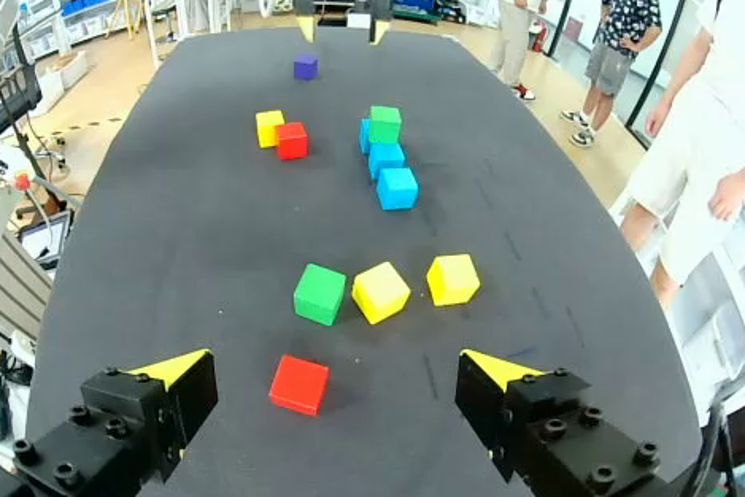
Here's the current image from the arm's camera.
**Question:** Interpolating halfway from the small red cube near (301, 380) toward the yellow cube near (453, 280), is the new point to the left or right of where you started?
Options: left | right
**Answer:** right

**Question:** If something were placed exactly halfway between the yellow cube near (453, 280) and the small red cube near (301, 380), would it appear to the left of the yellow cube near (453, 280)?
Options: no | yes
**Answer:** yes

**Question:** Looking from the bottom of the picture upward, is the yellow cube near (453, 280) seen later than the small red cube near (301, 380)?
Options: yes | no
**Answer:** yes

